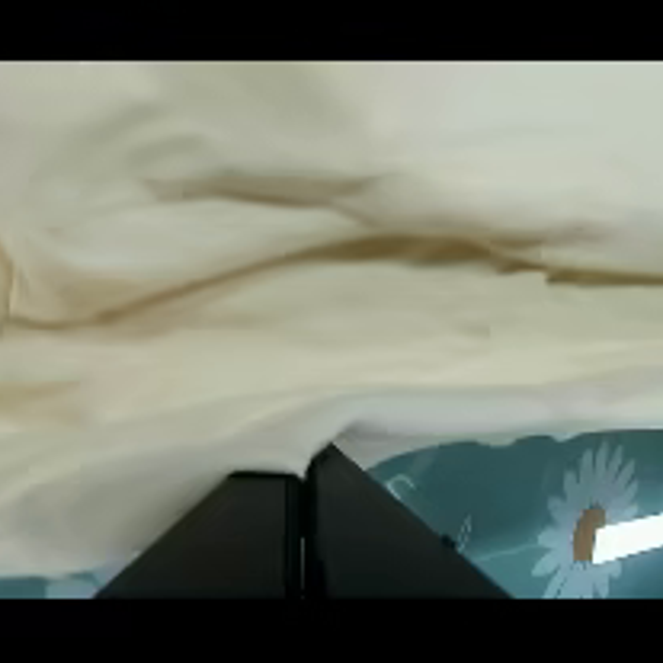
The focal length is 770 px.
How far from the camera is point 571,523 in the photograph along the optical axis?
497 millimetres

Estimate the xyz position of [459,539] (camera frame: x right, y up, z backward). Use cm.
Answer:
(7.2, -11.7, -43.2)

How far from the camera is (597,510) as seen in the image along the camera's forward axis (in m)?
0.515

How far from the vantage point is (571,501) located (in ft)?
1.620

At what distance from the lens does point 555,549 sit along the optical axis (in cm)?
49.0

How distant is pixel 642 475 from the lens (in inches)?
21.37

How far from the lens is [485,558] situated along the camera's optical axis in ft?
1.462

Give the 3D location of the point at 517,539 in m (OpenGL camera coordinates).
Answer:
(0.111, -0.125, -0.463)

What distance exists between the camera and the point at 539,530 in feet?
1.563

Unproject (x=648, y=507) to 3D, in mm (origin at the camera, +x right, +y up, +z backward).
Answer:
(227, -127, -556)

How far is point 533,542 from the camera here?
18.64 inches

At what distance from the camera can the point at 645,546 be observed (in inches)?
22.12
